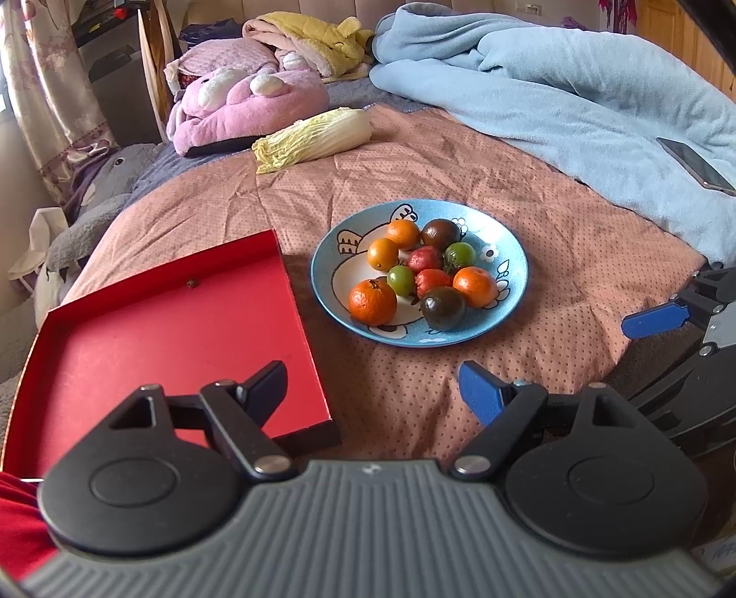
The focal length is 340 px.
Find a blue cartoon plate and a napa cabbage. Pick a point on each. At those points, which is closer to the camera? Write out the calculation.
Blue cartoon plate: at (511, 257), depth ≈ 31.1 cm
Napa cabbage: at (313, 137), depth ≈ 52.3 cm
Compare the depths: 31.1 < 52.3
Closer: blue cartoon plate
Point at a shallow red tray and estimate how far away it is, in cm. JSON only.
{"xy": [175, 331], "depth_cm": 29.5}
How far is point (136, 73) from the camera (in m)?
1.091
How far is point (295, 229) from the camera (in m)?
0.399
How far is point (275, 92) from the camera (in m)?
0.567
